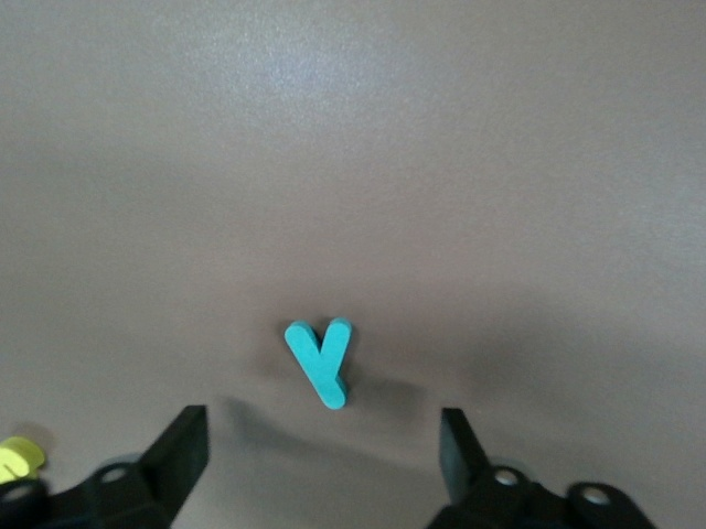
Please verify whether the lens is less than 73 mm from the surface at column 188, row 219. no
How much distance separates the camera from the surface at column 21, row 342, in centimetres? 17.1 cm
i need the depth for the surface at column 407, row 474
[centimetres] 16.5 cm
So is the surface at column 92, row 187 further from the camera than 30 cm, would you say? no
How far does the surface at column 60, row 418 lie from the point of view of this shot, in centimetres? 17.4 cm
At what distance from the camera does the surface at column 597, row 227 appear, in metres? 0.147 m
